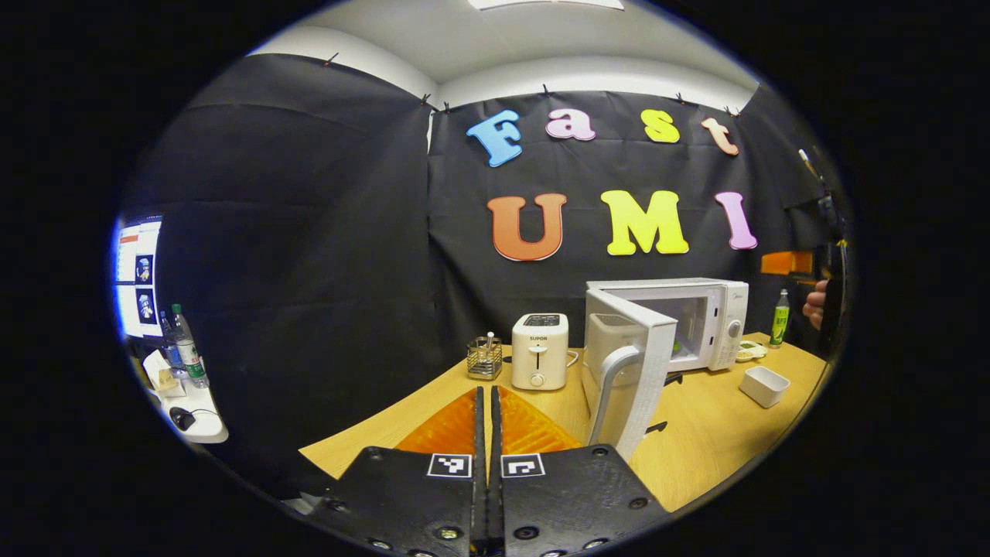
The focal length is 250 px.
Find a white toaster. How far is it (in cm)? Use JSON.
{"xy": [541, 327], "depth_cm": 47.7}
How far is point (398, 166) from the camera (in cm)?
81.5
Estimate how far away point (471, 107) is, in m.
0.947
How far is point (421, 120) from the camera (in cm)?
88.5
